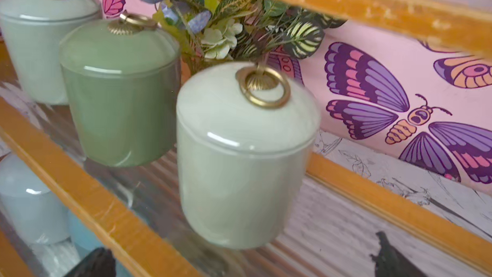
1. Approach-axis distance from fingertips to the sage green tea canister seen at (x=118, y=56), please. I need it in m.
0.094 m
2. how much do we translate the arm in the plane normal to the approach direction to target the white canister seen at (x=247, y=115)
I need it in m.
0.001 m to the right; 0.030 m up
3. Side of the sage green tea canister seen at (x=118, y=56) with respect to the end effector: left or right?
Left
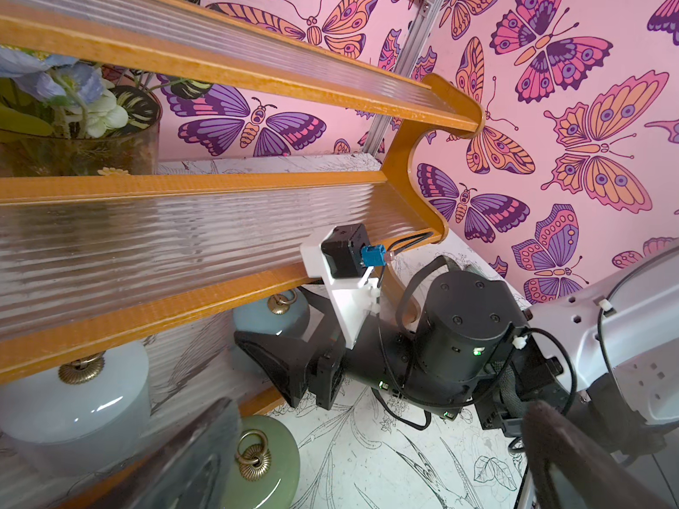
4. Approach-axis distance from fingertips to the sage green canister seen at (x=267, y=461), please. I need it in m.
0.065 m
5. how much do we translate the arm in the plane normal to the approach direction to target the sage green canister seen at (x=267, y=461)
I need it in m.
0.085 m to the left; 0.139 m down
6. Side of the white canister seen at (x=72, y=414) with respect to the end effector: left or right?
Left
